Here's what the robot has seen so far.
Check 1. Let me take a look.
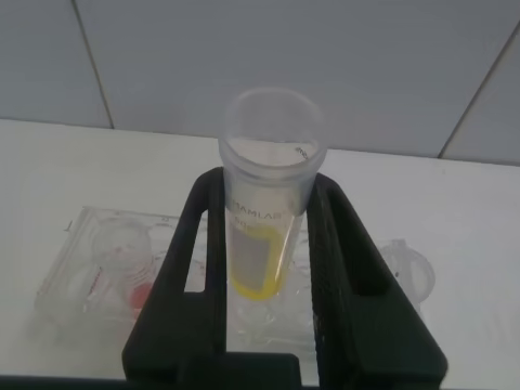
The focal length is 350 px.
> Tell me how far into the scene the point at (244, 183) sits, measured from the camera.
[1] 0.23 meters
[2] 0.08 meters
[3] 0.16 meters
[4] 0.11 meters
[4]
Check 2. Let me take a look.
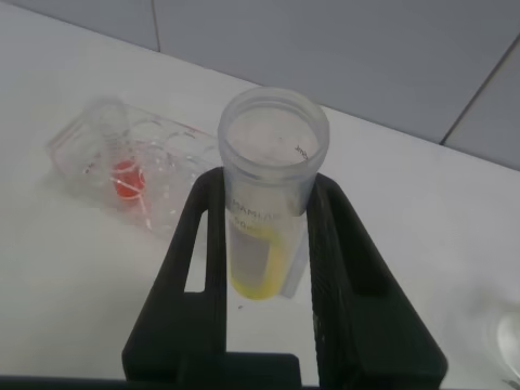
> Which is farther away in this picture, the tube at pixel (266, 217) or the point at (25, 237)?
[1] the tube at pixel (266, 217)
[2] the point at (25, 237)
[2]
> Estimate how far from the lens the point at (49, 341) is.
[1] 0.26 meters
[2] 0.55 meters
[1]
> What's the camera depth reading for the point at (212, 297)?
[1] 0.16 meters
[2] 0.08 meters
[2]
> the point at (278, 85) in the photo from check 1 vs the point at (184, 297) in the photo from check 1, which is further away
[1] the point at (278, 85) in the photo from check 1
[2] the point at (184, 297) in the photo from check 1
[1]
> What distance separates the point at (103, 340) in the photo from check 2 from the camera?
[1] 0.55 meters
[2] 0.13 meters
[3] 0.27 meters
[3]
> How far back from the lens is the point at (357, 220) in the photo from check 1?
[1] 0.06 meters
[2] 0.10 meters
[2]
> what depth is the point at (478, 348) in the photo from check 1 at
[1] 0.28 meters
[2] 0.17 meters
[1]
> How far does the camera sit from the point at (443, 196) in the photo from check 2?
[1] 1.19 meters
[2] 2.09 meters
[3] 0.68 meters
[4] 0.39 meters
[4]
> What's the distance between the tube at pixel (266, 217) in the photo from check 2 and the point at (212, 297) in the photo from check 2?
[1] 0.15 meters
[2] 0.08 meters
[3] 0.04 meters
[3]
